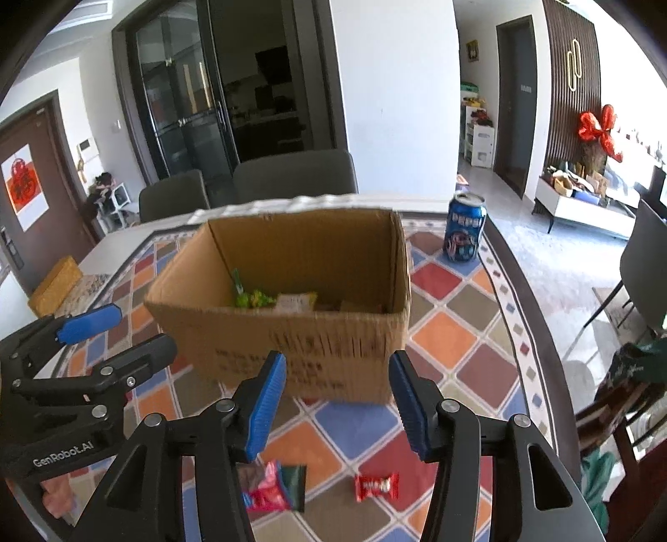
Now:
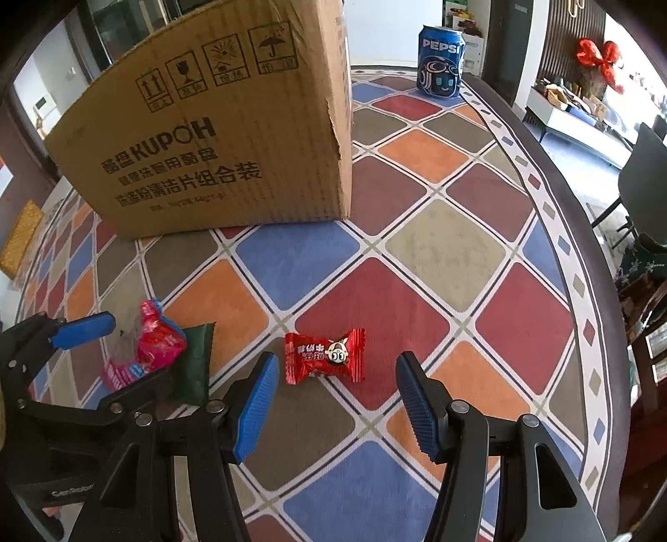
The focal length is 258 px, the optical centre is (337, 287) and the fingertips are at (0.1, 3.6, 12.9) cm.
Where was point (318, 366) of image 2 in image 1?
[373, 492]
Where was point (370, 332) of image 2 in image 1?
[402, 473]
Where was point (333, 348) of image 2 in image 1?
[383, 483]
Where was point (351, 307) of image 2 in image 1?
[392, 459]
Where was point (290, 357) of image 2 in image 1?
[358, 489]
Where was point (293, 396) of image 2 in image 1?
[356, 507]
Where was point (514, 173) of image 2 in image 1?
[509, 346]
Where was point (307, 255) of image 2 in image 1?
[366, 425]
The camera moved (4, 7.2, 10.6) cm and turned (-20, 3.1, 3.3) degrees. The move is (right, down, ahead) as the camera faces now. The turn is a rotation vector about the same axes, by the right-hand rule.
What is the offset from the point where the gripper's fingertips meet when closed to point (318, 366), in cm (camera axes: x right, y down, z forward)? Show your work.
Match in image 1: (373, 492)
Lens distortion: too large to triangulate
Depth by eye ≈ 11.9 cm
Right of the camera ≈ -0.9 cm
Down from the camera ≈ 3.8 cm
From the fingertips = (right, down, depth) - fingertips = (-0.9, 3.8, 11.9) - (0.1, 3.6, 12.9) = (-1.0, 0.2, -1.0) cm
Would the fingertips close on that exact spot? yes
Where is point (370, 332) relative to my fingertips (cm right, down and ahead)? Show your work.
Match in image 1: (402, 473)
Lens distortion: too large to triangulate
Depth by eye ≈ 13.8 cm
Right of the camera = (x - centre x) × depth / focal length = (370 - 337) × 13.8 / 258 = 1.8 cm
Down from the camera = (y - centre y) × depth / focal length = (332 - 287) × 13.8 / 258 = 2.4 cm
From the fingertips = (right, down, depth) - fingertips = (1.8, 2.4, 13.8) - (0.1, 3.6, 12.9) = (1.7, -1.2, 0.9) cm
Would the fingertips close on that exact spot? maybe
